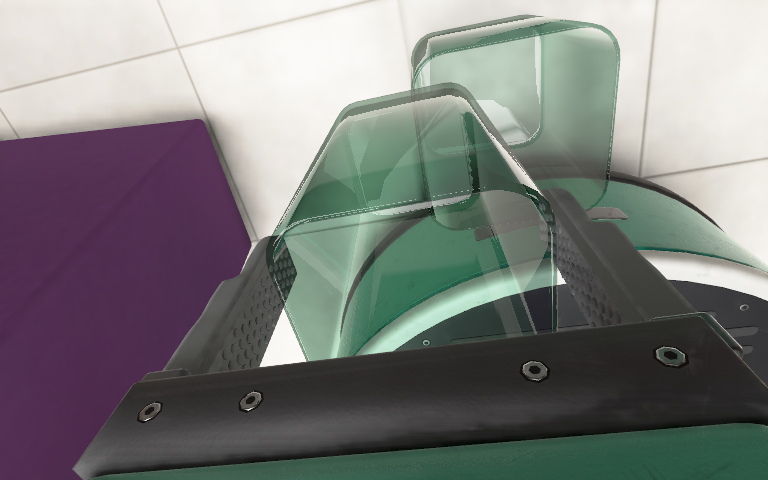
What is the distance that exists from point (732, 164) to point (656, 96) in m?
0.151

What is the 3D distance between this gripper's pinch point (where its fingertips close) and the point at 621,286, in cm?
8.2

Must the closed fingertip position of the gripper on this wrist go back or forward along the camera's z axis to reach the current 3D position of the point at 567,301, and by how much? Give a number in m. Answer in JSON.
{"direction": "forward", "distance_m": 0.176}

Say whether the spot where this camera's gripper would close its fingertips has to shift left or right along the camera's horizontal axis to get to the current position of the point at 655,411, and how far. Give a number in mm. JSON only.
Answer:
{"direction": "right", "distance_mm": 28}

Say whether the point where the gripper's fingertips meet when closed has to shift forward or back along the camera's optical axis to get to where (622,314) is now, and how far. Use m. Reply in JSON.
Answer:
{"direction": "back", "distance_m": 0.072}

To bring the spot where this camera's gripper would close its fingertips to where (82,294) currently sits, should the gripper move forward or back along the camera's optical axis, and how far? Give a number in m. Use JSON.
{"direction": "forward", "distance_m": 0.145}

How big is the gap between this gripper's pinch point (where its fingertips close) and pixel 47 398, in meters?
0.279

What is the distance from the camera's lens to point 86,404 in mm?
304

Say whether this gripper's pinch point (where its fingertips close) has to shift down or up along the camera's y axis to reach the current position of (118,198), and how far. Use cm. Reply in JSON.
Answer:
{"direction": "up", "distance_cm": 3.5}

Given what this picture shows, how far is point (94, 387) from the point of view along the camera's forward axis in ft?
1.027

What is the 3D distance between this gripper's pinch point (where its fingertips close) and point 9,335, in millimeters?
263

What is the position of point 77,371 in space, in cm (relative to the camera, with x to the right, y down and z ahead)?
(-22.2, 9.5, 29.9)

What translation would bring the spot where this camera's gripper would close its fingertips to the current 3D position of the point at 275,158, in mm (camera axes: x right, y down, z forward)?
(-162, -112, 414)

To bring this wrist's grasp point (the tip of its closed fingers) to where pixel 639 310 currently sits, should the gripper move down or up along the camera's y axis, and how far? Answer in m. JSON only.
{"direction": "down", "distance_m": 0.018}

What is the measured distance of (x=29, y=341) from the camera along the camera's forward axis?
26.4cm

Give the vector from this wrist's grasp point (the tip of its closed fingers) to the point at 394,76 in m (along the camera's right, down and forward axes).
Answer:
(0.003, -0.202, 0.350)

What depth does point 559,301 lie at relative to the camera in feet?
1.120

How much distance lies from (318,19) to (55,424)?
46.2 cm

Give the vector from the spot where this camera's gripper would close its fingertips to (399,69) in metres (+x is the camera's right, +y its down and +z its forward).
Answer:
(0.009, -0.209, 0.345)

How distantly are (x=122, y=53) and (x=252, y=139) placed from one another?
0.184 meters
